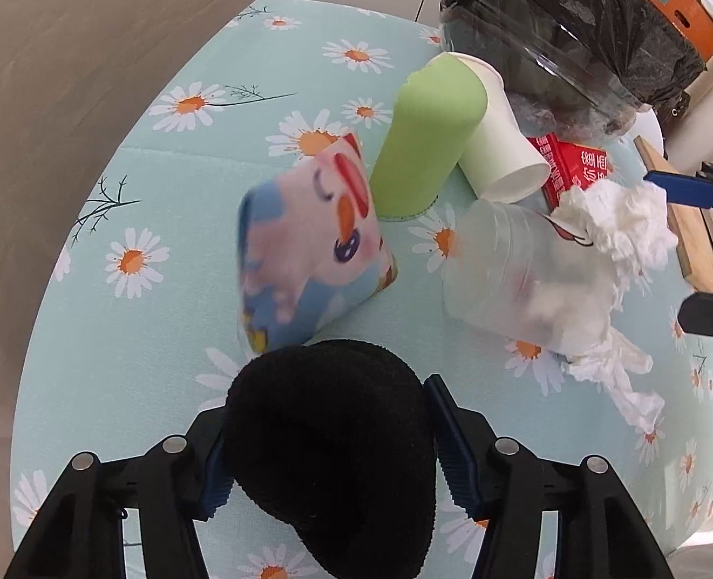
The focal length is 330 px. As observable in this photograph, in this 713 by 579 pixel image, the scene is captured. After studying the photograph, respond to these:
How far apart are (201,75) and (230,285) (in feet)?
0.638

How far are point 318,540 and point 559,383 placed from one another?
0.566 feet

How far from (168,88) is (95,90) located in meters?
0.261

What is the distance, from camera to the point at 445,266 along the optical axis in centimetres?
17.7

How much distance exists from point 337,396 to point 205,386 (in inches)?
3.67

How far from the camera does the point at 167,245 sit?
0.156 m

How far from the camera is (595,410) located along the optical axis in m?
0.173

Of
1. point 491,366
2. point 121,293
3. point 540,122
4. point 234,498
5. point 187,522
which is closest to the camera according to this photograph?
point 187,522

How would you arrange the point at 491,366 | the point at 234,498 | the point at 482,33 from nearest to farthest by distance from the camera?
1. the point at 234,498
2. the point at 491,366
3. the point at 482,33

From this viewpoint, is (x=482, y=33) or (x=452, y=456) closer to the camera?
(x=452, y=456)

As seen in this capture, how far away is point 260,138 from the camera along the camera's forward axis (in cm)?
19.3

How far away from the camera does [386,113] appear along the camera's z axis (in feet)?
0.738

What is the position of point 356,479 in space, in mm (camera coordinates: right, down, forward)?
(0, 43, 67)

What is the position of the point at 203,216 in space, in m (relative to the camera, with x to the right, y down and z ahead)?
(-0.084, -0.041, 0.167)

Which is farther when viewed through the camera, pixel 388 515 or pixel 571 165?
pixel 571 165

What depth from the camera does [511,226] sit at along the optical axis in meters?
0.127

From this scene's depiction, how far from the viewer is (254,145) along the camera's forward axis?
0.625 ft

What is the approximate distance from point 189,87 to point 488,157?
22.5cm

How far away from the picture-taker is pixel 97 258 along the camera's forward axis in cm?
14.5

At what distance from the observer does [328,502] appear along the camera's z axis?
0.224 ft

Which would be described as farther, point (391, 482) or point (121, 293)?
point (121, 293)

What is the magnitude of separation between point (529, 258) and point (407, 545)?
0.376 ft

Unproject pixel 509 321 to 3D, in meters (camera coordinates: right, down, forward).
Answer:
(0.070, 0.014, 0.141)
